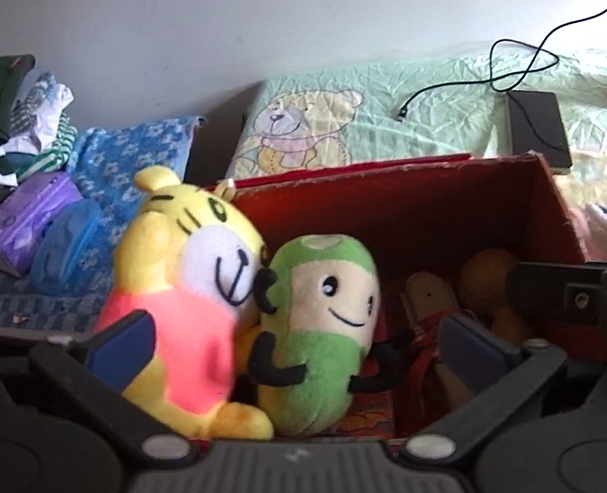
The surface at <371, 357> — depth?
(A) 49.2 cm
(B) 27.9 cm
(B)
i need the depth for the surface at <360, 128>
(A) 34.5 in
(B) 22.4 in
(B)
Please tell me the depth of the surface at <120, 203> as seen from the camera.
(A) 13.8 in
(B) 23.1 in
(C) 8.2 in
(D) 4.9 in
(B)
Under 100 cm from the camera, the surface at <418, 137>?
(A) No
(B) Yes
(B)
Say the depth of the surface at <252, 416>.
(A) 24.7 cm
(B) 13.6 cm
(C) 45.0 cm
(A)
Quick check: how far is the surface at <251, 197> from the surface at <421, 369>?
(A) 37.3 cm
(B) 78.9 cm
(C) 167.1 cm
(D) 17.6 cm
(D)
